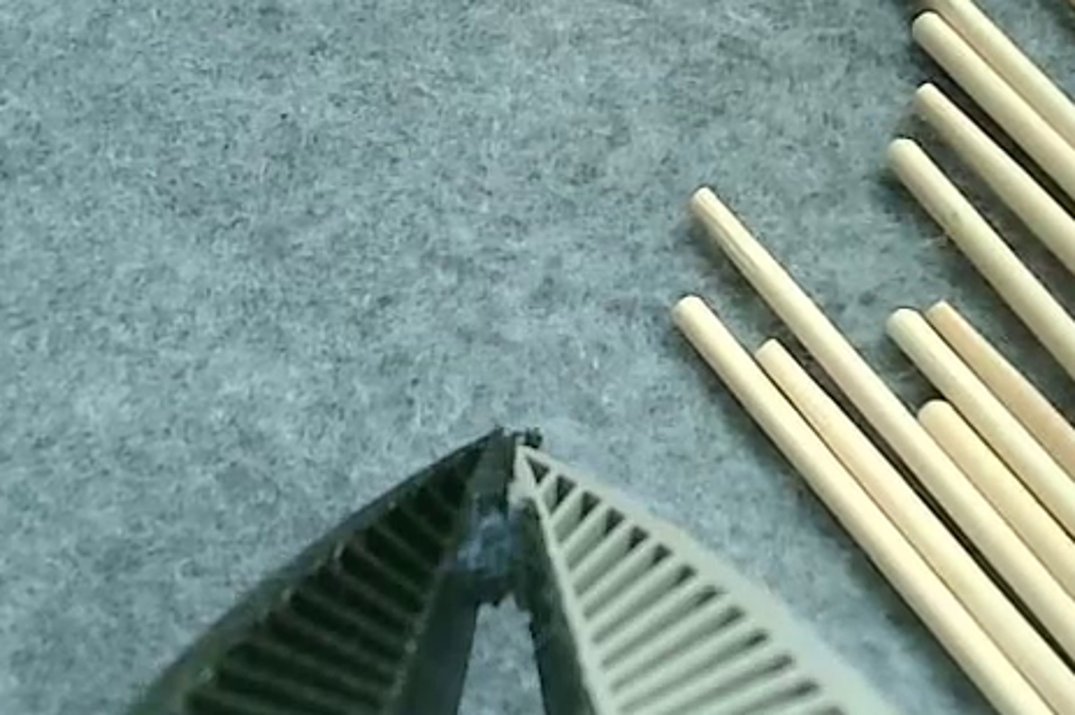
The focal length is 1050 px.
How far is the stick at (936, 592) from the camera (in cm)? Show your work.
Real size ≈ 1.1 cm
Edge pixels: (915, 611), (973, 561)
Size in the image = √((973 - 915)² + (611 - 561)²) = 77 px
Depth = focal length · real size / size in the image = 1050 · 1.1 / 77 = 15.0 cm
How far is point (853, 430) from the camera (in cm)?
15.8
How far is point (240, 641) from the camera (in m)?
0.09
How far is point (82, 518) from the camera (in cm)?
16.4
